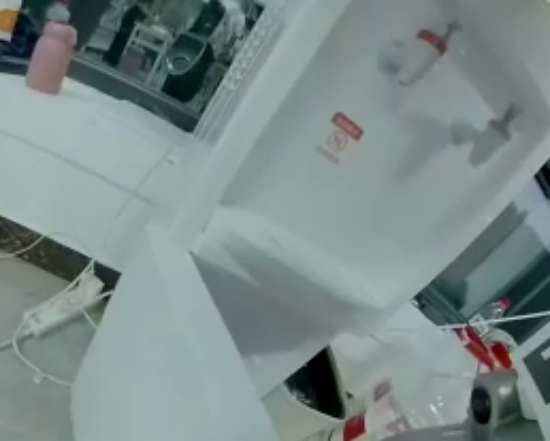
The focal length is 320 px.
Between the surface at (442, 201) and the surface at (65, 260), the one lying at greater depth is the surface at (65, 260).
Between the surface at (69, 124) and the surface at (310, 331), the one lying at greater depth is the surface at (69, 124).
Between the surface at (156, 99) and the surface at (369, 216), the one lying at greater depth is the surface at (156, 99).
The estimated depth of the surface at (58, 235) from the camera is 62 cm.
Going straight from the surface at (442, 201) to the surface at (69, 124) covers 62 cm.
Going straight from the surface at (58, 235) to the surface at (310, 331) covers 57 cm.
